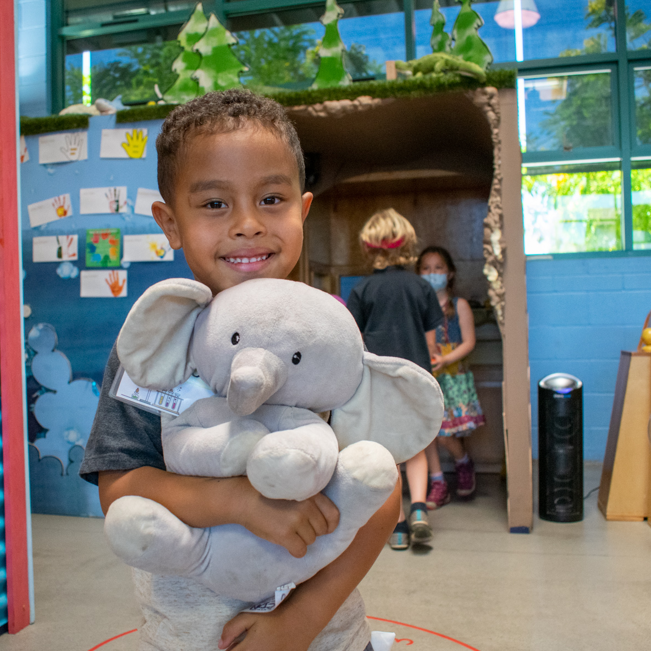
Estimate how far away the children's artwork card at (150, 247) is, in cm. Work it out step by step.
Edge pixels: (123, 252), (173, 251)
Actual size ≈ 25.9 cm
Apparent size = √((173 − 123)² + (252 − 251)²) = 50 px
Focal length ≈ 700 px
Distance = focal length × actual size ÷ apparent size = 700 × 25.9 ÷ 50 = 362.6 cm
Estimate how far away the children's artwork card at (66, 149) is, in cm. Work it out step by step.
Edge pixels: (38, 149), (87, 145)
Actual size ≈ 25.7 cm
Apparent size = √((87 − 38)² + (149 − 145)²) = 49 px
Distance = focal length × actual size ÷ apparent size = 700 × 25.7 ÷ 49 = 367.1 cm
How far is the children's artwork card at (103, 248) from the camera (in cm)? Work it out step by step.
Edge pixels: (103, 228), (103, 267)
Actual size ≈ 20.5 cm
Apparent size = 267 − 228 = 39 px
Distance = focal length × actual size ÷ apparent size = 700 × 20.5 ÷ 39 = 367.9 cm
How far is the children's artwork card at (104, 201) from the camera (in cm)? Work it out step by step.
Edge pixels: (79, 201), (127, 200)
Actual size ≈ 24.7 cm
Apparent size = √((127 − 79)² + (201 − 200)²) = 48 px
Distance = focal length × actual size ÷ apparent size = 700 × 24.7 ÷ 48 = 360.2 cm
